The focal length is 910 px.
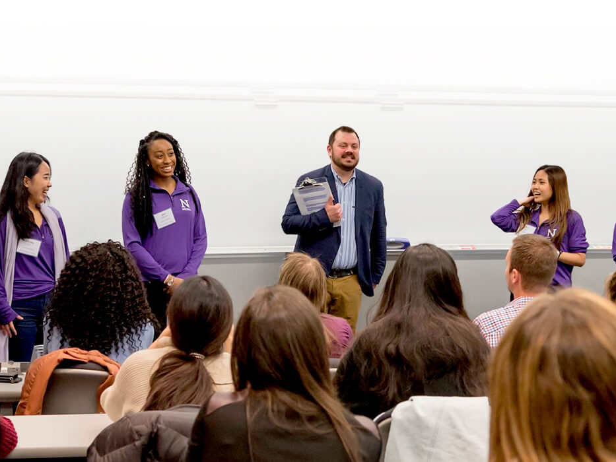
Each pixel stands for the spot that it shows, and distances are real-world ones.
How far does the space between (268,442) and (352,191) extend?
12.5ft

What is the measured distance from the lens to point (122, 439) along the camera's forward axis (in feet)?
6.78

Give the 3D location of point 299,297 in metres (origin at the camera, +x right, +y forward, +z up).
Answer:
(-0.02, 1.91, -0.14)

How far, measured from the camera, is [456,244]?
6406mm

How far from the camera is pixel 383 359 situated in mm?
2531

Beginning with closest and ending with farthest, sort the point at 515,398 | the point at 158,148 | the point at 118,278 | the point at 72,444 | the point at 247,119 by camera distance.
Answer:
1. the point at 515,398
2. the point at 72,444
3. the point at 118,278
4. the point at 158,148
5. the point at 247,119

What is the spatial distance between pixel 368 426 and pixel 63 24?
4.52 metres

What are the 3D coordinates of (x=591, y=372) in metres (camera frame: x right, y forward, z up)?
(0.37, 1.17, -0.18)

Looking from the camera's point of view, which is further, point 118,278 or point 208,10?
point 208,10

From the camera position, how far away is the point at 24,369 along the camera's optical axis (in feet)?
12.6

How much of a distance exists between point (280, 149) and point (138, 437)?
4157 mm

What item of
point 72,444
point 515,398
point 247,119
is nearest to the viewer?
point 515,398

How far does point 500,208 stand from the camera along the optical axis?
5.96m

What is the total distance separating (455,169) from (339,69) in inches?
42.3

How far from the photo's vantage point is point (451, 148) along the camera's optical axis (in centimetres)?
635

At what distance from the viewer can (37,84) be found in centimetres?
576

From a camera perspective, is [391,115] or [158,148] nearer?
[158,148]

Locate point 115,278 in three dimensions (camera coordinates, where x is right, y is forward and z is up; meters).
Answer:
(-0.73, 3.50, -0.18)

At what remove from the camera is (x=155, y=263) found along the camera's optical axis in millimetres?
5039

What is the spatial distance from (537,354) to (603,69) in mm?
5765

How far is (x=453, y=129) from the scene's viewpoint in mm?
6348

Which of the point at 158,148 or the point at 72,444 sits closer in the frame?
the point at 72,444

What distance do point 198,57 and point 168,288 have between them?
5.58ft
